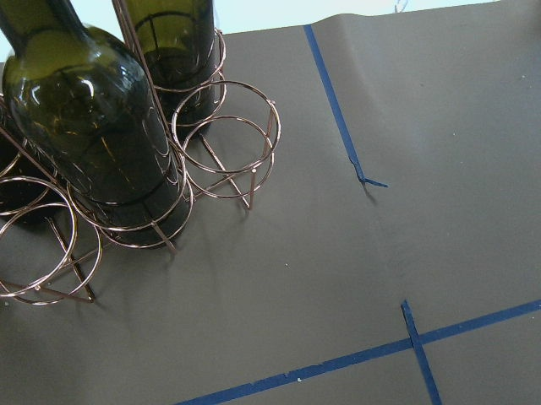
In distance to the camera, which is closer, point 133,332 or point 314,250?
point 133,332

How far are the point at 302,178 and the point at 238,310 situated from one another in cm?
15.6

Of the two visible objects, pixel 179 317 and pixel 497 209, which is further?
pixel 497 209

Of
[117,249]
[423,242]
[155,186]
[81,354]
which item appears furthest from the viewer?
[423,242]

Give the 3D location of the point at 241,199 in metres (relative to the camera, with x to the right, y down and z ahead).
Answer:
(-0.031, -0.006, 0.416)

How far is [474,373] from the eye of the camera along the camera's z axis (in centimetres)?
38.2

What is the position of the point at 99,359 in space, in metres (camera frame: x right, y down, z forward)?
(-0.154, 0.139, 0.352)

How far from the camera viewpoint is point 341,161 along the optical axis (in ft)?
1.453

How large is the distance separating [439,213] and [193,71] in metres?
0.297

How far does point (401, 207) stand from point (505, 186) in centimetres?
13.4

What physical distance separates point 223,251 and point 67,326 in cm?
15.7

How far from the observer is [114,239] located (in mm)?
333

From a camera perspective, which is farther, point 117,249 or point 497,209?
point 497,209

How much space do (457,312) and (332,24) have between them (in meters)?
0.376

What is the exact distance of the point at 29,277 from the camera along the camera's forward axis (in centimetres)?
36.8

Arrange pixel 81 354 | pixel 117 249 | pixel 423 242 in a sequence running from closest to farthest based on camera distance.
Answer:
1. pixel 81 354
2. pixel 117 249
3. pixel 423 242

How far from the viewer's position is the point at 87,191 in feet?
0.834

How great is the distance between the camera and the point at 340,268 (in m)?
0.402

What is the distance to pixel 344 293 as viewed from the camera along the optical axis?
0.394 metres

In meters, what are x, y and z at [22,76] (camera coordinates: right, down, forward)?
(-0.117, -0.061, 0.184)

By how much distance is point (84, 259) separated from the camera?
37.8 cm

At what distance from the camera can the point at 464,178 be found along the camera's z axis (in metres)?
0.452

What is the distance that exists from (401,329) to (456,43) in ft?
1.246
